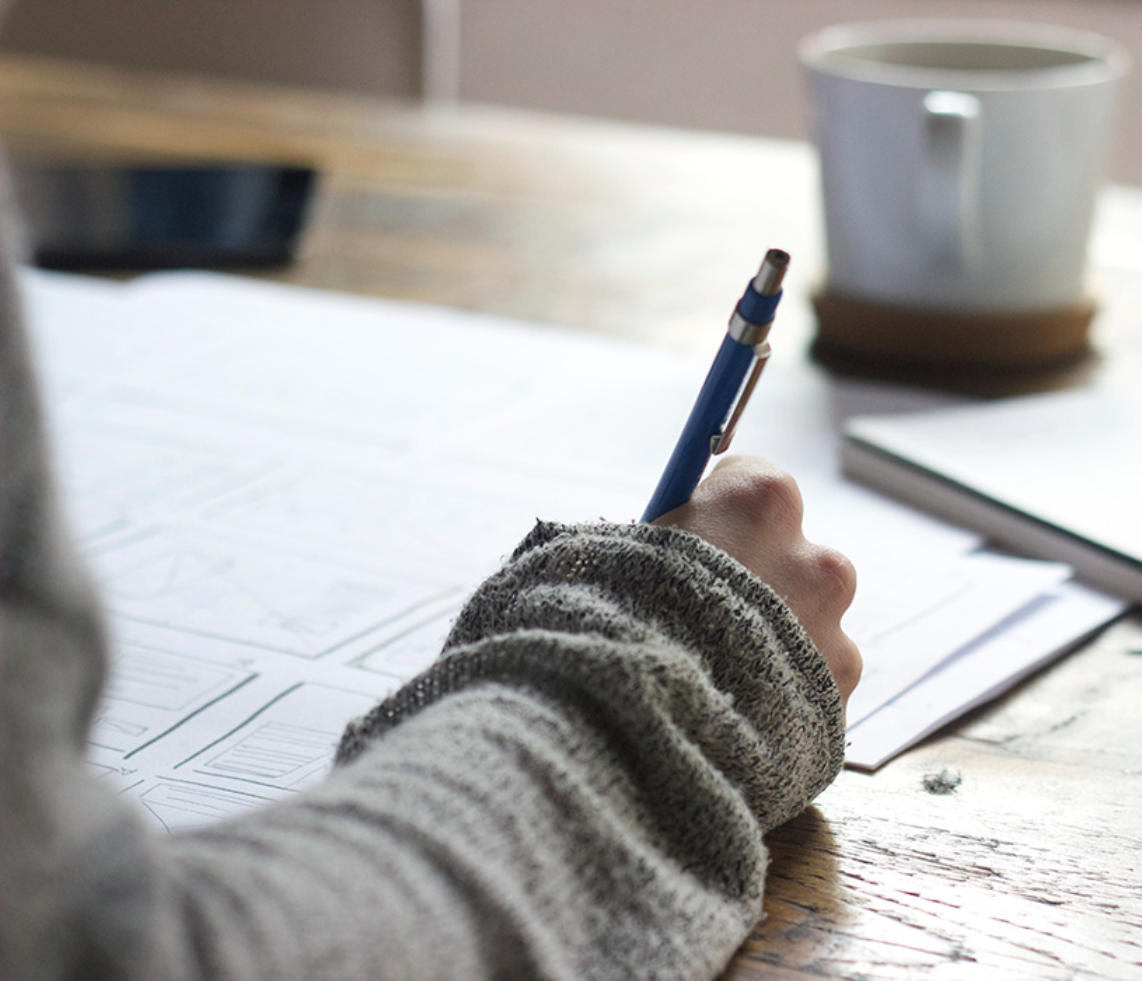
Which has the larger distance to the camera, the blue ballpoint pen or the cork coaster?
The cork coaster
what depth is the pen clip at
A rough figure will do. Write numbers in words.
Four hundred forty-five millimetres
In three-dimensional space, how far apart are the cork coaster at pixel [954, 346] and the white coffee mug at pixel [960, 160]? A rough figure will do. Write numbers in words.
Sixty-two millimetres
